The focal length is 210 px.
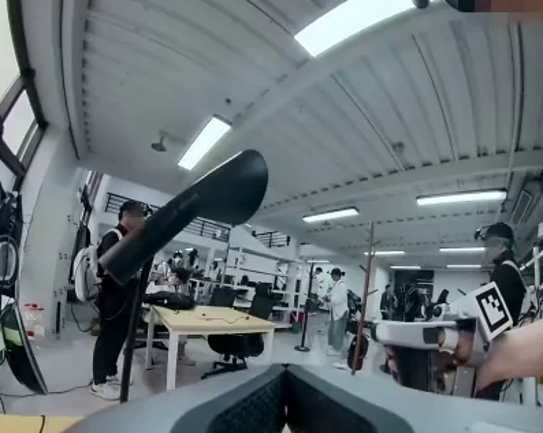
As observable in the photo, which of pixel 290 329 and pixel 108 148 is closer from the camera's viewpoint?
pixel 108 148

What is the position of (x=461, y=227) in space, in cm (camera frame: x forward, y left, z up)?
(363.3, -423.7, -2.2)

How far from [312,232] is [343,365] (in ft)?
10.447

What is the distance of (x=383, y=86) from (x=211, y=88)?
1584 millimetres

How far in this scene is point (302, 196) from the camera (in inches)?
159.19

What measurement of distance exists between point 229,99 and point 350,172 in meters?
1.932

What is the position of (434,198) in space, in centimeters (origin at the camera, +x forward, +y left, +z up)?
(237.5, -217.0, 33.9)

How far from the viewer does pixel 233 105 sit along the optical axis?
2155 millimetres

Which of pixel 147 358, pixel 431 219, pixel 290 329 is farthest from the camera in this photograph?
pixel 290 329

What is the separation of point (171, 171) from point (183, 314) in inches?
112.17

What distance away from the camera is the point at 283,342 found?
11.413ft

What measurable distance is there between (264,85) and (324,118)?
708 millimetres

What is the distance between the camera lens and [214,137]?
6.957ft

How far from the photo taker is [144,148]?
296.7 cm

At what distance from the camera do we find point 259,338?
73.57 inches

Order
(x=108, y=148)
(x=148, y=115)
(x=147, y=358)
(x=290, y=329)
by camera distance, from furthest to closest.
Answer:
1. (x=290, y=329)
2. (x=108, y=148)
3. (x=148, y=115)
4. (x=147, y=358)

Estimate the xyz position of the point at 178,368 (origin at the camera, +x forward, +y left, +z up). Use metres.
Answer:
(1.799, 1.087, -1.645)

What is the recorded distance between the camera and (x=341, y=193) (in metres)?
3.370

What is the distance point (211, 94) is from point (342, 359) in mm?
4035

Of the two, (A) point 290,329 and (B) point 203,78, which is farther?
(A) point 290,329

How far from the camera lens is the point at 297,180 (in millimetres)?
3550

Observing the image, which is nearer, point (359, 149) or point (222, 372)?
point (222, 372)

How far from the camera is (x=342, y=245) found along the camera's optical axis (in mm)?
5227
